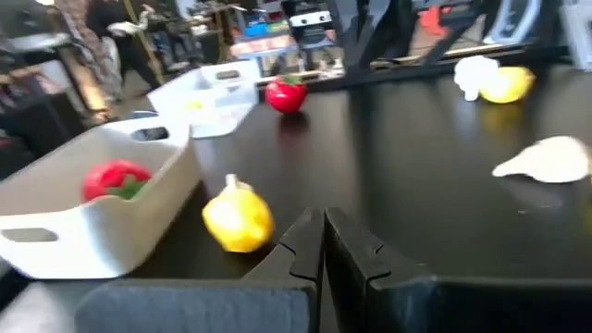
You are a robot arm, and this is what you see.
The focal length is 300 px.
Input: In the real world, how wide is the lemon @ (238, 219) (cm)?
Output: 5.2 centimetres
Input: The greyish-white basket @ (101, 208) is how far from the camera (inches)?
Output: 9.1 inches
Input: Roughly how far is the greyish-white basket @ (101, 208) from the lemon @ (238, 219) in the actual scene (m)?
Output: 0.106 metres
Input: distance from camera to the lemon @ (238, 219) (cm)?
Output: 24.6 centimetres
